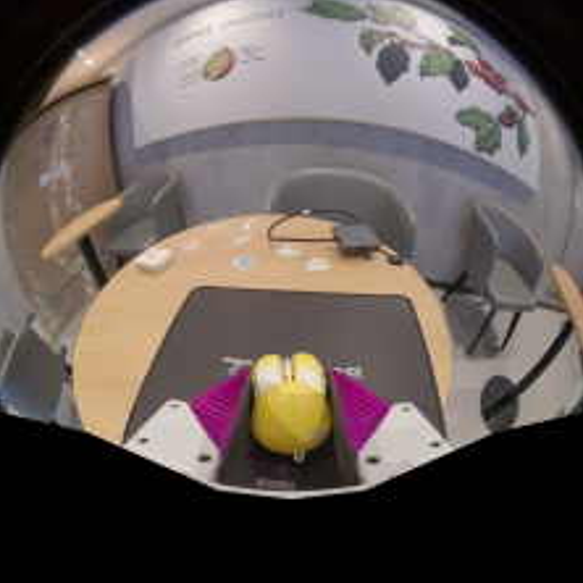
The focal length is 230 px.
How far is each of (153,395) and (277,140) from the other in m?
1.33

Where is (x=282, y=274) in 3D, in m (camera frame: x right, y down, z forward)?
(-0.013, -0.025, 0.336)

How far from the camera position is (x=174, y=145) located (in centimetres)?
118.3

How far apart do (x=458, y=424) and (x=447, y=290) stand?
93.7 cm

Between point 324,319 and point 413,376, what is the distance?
0.399ft

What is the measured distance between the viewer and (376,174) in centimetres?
112.4

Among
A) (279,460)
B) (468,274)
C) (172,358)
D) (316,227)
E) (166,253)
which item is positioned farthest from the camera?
(468,274)

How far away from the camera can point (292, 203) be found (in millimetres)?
966

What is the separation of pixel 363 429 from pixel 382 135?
1.34 m

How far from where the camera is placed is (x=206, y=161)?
1.25 meters

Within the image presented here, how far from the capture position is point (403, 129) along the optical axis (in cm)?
88.7

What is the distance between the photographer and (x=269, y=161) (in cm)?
120.0

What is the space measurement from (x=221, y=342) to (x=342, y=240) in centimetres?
23.6

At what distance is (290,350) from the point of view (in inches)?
9.17

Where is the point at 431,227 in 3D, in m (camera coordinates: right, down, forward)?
(0.904, -0.414, 1.238)

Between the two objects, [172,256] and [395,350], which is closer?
[395,350]

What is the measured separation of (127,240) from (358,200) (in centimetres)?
146.6

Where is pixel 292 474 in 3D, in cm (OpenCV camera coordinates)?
(0.1, 14.2, 13.6)

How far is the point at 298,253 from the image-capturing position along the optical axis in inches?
14.96

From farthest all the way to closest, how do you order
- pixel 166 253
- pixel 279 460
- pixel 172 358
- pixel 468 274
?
pixel 468 274 → pixel 166 253 → pixel 172 358 → pixel 279 460

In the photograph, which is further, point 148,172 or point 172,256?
point 148,172

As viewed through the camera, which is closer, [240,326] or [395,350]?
[395,350]

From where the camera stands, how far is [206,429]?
8.3 cm
